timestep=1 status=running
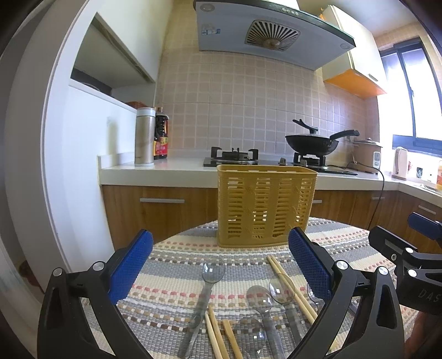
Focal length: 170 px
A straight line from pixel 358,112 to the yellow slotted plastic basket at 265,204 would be 1.554 metres long.
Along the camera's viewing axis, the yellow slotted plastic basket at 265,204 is 0.278 metres out.
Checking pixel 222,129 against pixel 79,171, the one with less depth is pixel 79,171.
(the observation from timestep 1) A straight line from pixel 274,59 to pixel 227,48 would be 0.345 metres long.
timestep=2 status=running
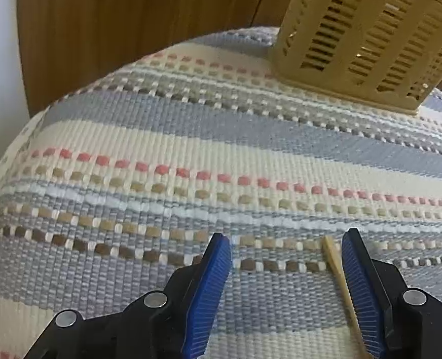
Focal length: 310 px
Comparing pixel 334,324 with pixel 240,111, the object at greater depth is pixel 240,111.
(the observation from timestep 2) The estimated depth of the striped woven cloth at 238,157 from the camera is 0.205 metres.
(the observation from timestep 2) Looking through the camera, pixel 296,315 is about 0.147 metres away.
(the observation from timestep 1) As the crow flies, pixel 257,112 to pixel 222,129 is 0.259 metres.
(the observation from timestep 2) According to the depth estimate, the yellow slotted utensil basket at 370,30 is 0.218 metres from the camera.
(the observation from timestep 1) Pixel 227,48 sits 0.872 metres from the camera.
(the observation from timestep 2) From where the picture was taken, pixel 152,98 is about 0.221 metres away.
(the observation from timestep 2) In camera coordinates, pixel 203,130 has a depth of 0.214 metres.
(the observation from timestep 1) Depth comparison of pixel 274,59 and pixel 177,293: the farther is pixel 274,59.
